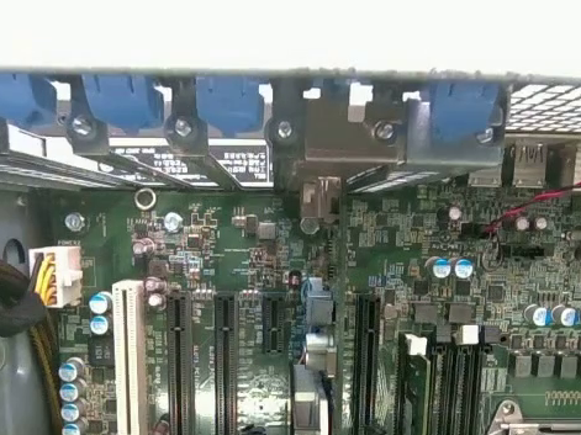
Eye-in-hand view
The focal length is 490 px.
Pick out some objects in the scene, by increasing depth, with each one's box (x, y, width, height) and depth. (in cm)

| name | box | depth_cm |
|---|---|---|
| blue plastic latch | [83, 74, 81, 58] | 8.5 |
| blue plastic latch | [196, 76, 68, 61] | 8.7 |
| blue plastic latch | [429, 81, 69, 62] | 8.7 |
| white power connector | [28, 246, 55, 62] | 19.2 |
| blue silver capacitor | [89, 315, 21, 20] | 20.5 |
| blue silver capacitor | [58, 357, 27, 25] | 20.8 |
| black expansion slot | [262, 293, 24, 61] | 20.9 |
| blue silver capacitor | [59, 378, 27, 25] | 20.9 |
| blue silver capacitor | [60, 399, 26, 22] | 21.0 |

